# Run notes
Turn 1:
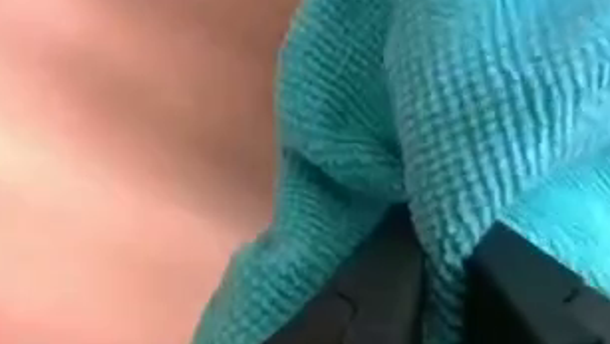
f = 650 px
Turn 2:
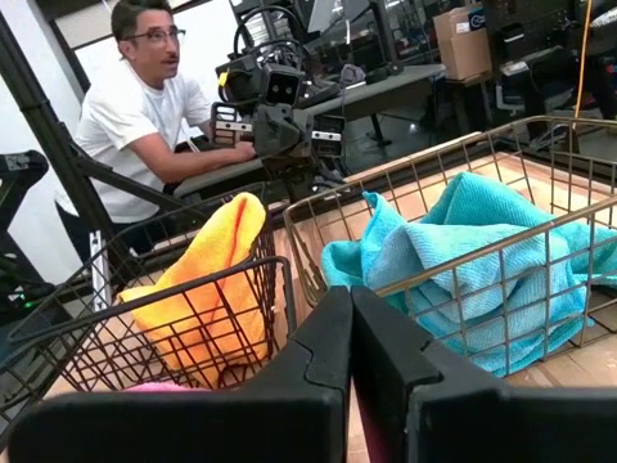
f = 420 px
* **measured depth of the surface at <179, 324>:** 37.2 cm
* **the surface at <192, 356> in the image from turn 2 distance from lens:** 38.0 cm
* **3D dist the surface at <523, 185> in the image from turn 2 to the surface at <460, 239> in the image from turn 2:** 39.5 cm
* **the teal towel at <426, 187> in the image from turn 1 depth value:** 9.2 cm
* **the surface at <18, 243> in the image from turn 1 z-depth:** 16.2 cm
